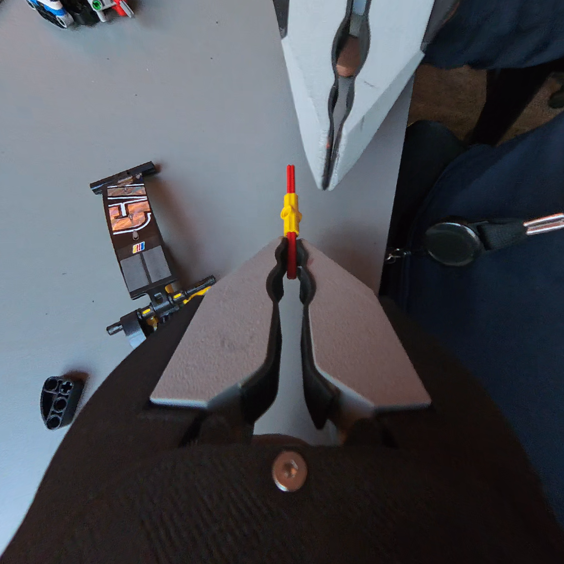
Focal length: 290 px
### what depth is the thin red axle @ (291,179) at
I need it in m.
Around 0.148 metres.

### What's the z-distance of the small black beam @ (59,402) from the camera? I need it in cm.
Maybe 15.4 centimetres.

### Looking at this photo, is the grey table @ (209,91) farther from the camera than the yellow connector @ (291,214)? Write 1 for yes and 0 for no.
1

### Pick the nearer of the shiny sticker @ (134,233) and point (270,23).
It's the shiny sticker @ (134,233).

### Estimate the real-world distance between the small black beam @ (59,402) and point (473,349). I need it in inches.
Somewhere around 9.5 inches.

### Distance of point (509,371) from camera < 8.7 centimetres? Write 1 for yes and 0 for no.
0

